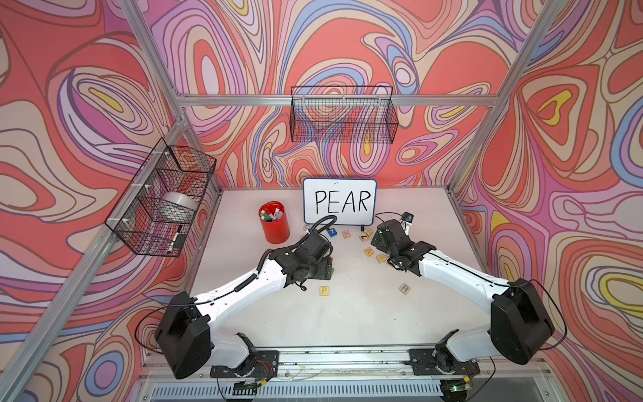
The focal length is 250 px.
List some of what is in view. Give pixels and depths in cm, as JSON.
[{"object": "wooden block blue R", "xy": [405, 288], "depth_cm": 89.4}, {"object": "white tape roll in basket", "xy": [174, 206], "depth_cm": 70.6}]
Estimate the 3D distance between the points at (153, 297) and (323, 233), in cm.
60.0
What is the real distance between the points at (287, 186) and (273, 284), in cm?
80.0
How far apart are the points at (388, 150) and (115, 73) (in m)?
0.97
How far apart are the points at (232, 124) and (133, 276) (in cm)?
64.5
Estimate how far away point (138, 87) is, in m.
0.74
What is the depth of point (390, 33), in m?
0.78
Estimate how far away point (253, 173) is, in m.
1.20
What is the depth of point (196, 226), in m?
1.08
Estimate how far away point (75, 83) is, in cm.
55.1
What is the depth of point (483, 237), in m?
1.02
